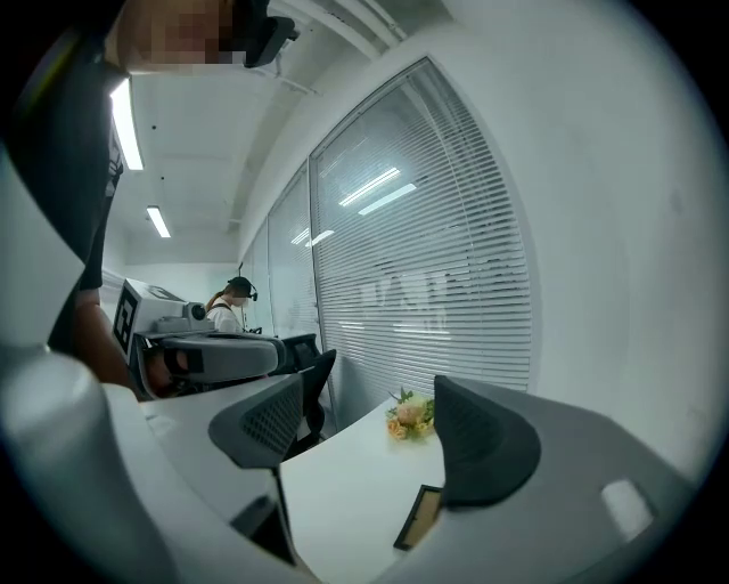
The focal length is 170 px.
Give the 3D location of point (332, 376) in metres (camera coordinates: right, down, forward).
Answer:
(-0.232, 0.614, 1.148)

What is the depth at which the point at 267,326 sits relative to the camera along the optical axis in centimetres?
227.5

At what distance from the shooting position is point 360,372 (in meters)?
0.940

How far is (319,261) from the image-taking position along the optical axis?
1186 mm

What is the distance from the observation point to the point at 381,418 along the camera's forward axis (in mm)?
559

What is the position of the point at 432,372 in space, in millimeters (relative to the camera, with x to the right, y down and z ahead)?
(279, 335, 645)

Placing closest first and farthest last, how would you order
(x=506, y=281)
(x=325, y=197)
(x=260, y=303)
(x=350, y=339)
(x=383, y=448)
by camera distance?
1. (x=383, y=448)
2. (x=506, y=281)
3. (x=350, y=339)
4. (x=325, y=197)
5. (x=260, y=303)

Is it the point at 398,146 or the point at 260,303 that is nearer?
the point at 398,146

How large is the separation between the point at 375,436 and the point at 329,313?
0.780 metres

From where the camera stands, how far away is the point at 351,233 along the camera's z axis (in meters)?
0.945

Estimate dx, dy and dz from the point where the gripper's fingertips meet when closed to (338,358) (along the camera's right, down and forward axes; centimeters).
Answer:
(-16.0, 38.9, 97.0)

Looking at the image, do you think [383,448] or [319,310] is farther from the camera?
[319,310]

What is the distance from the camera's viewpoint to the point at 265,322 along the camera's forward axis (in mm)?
2311

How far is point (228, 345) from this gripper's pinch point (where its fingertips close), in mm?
97

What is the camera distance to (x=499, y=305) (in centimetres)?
48.1

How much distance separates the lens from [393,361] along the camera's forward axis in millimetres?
780

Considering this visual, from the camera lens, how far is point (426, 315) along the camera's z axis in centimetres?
66.2

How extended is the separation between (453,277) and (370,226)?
0.483 metres

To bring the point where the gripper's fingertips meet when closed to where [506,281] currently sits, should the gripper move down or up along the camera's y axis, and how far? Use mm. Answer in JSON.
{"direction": "up", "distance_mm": 85}

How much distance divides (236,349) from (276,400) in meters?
0.071

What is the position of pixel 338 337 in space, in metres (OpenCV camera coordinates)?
(-0.162, 0.290, 1.061)

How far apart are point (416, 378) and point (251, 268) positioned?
3434 mm

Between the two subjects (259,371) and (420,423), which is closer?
(259,371)

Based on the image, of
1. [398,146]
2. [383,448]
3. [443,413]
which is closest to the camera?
[443,413]

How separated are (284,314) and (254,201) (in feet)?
8.275

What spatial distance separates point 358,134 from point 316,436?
198.9cm

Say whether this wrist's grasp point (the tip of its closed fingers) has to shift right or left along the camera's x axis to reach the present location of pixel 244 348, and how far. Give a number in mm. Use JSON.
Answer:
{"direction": "left", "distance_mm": 85}
